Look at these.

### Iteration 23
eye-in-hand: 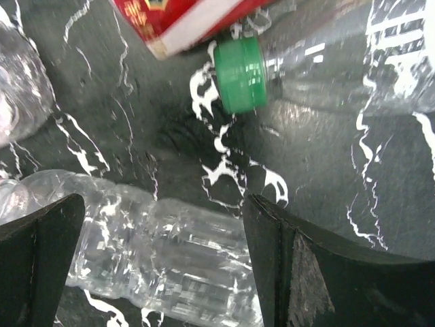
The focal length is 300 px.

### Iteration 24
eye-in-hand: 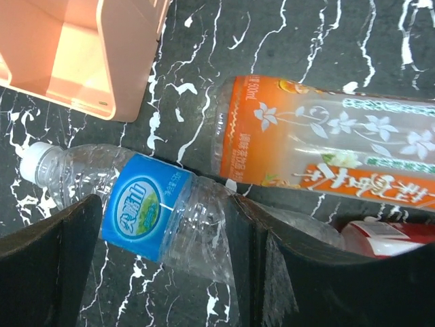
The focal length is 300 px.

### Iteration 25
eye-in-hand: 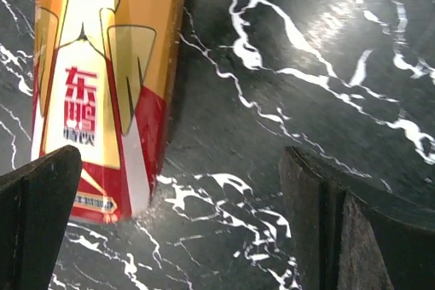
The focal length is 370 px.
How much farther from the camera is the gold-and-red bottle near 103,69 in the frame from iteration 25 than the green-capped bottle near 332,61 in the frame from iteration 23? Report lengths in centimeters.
3.9cm.
